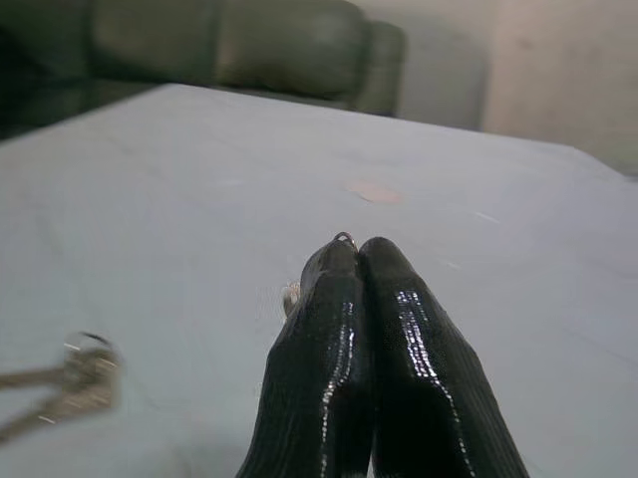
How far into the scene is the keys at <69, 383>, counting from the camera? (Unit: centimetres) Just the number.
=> 17.3
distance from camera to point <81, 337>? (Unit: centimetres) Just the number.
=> 19.7
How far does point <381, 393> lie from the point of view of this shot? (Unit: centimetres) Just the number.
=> 6.3
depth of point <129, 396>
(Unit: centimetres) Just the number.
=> 17.1
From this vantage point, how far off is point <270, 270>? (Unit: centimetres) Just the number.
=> 26.7
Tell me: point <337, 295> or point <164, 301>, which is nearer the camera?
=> point <337, 295>
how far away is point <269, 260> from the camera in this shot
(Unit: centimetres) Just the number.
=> 27.8
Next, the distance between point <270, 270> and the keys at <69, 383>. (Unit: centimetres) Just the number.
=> 12.7
